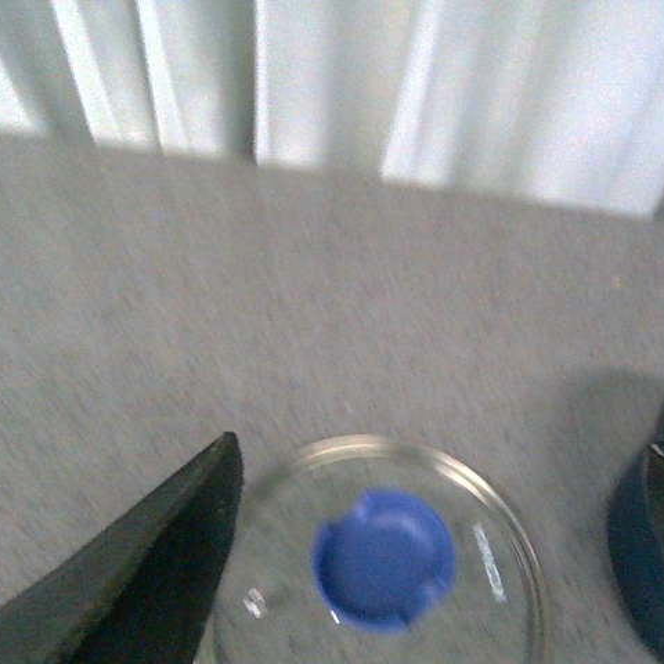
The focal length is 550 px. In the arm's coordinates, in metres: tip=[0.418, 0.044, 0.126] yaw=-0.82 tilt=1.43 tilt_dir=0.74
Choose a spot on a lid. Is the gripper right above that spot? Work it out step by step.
Lid: at (390, 552)
Going straight down, the gripper lands: below the image
Error right in the image ≈ 0.009 m
Error up in the image ≈ 0.063 m
Image right, in the arm's axes = (cos(yaw), sin(yaw)) = (cos(-0.82), sin(-0.82)) = (0.682, -0.731)
Image up, in the arm's axes = (-sin(yaw), cos(yaw)) = (0.731, 0.682)
Move = error right × image right + error up × image up = 0.009 × (0.682, -0.731) + 0.063 × (0.731, 0.682) = (0.052, 0.036) m
Goal = tip + move = (0.418, 0.044) + (0.052, 0.036) = (0.470, 0.080) m
Length of the move = √(0.052² + 0.036²) = 0.063 m
Lined up (within 0.02 m)? 0.063 ≥ 0.02, so no
